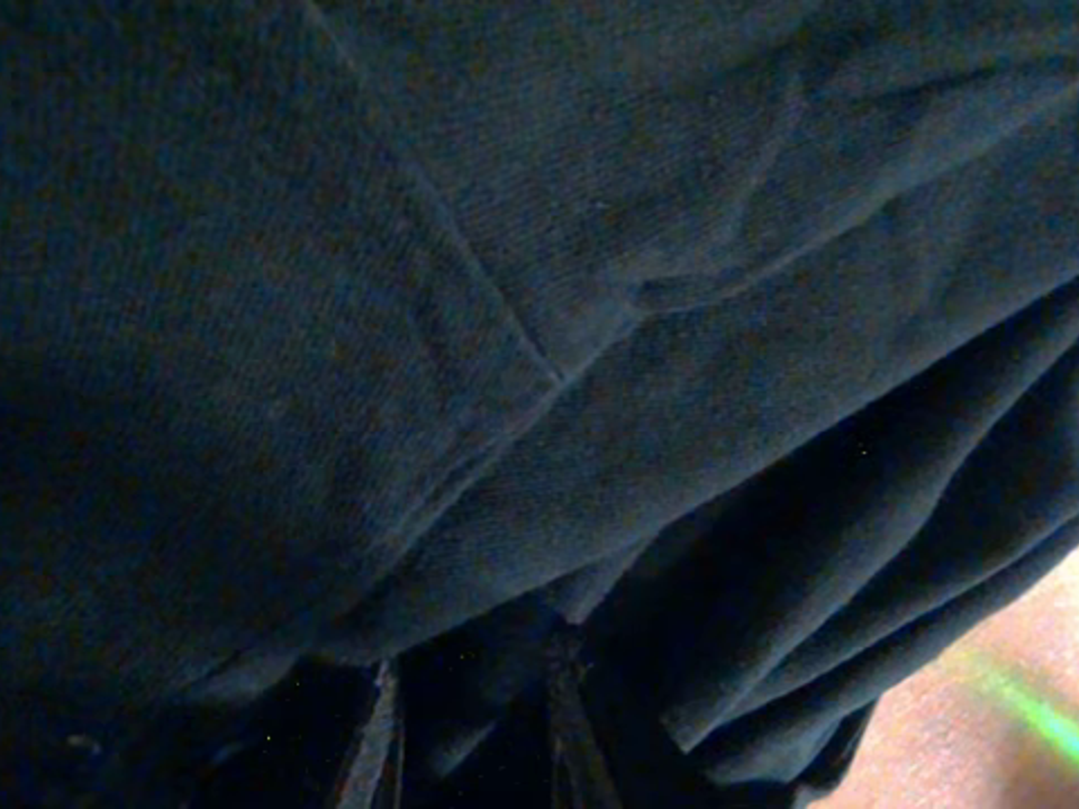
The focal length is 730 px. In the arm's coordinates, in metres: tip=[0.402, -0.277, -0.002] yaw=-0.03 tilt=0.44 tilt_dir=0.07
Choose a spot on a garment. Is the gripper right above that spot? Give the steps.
Garment: at (360, 338)
Spot straight below the gripper: (472, 660)
Offset right in the picture ~ -0.013 m
Offset up in the picture ~ 0.048 m
Picture right, in the arm's axes = (cos(yaw), sin(yaw)) = (cos(-0.03), sin(-0.03)) = (1.000, -0.030)
Picture up, in the arm's axes = (-sin(yaw), cos(yaw)) = (0.030, 1.000)
Move = offset right * picture right + offset up * picture up = -0.013 * (1.000, -0.030) + 0.048 * (0.030, 1.000) = (-0.012, 0.048) m
Target = tip + move = (0.402, -0.277) + (-0.012, 0.048) = (0.390, -0.229) m
Length of the move = sqrt((-0.012)**2 + 0.048**2) = 0.049 m
Lined up (within 0.02 m)? 0.049 >= 0.02, so no
